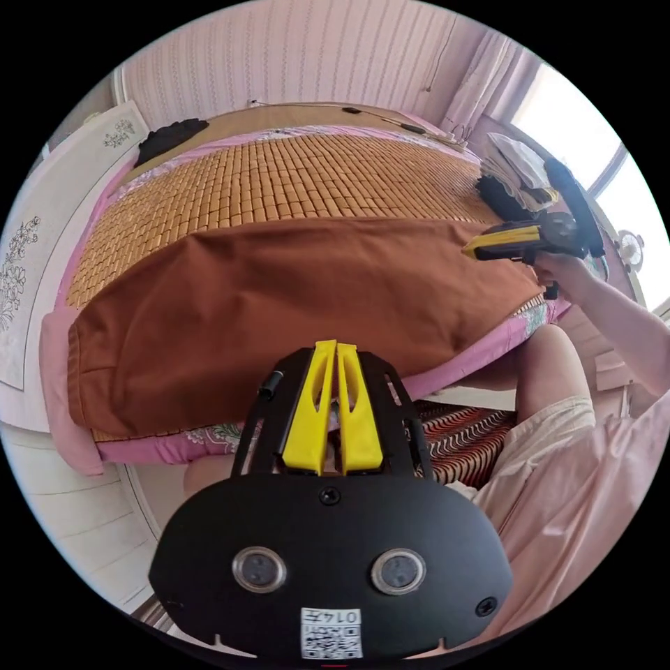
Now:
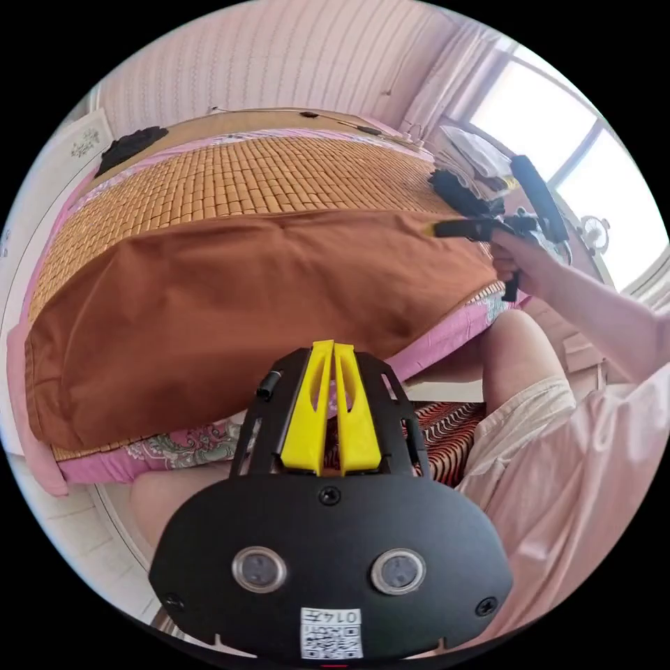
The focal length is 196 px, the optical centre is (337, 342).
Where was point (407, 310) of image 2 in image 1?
[460, 322]
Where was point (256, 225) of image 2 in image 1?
[327, 229]
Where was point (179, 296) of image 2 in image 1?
[254, 295]
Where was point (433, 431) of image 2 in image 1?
[467, 433]
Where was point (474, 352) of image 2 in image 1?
[511, 363]
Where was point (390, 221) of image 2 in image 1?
[445, 232]
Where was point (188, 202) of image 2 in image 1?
[247, 199]
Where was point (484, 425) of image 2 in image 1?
[515, 432]
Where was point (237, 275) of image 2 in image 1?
[311, 279]
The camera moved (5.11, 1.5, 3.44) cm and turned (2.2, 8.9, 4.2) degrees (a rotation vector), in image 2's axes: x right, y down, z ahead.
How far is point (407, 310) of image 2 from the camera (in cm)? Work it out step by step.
Match in image 1: (460, 322)
Lens distortion: too large to triangulate
Depth ~ 31.3 cm
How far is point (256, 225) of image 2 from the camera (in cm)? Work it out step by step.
Match in image 1: (327, 229)
Lens distortion: too large to triangulate
Depth ~ 29.0 cm
